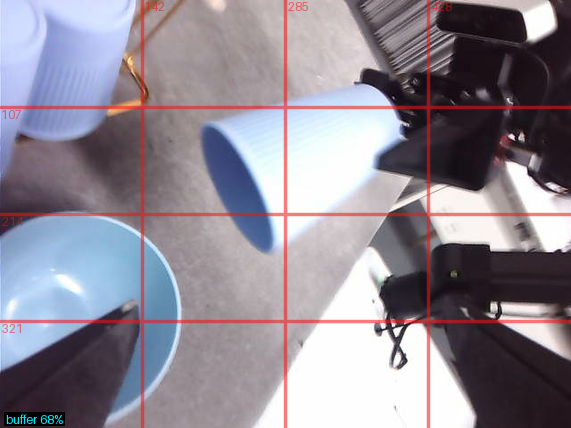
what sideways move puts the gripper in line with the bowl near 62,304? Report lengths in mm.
151 millimetres left.

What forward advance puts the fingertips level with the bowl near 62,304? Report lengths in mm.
124 millimetres.

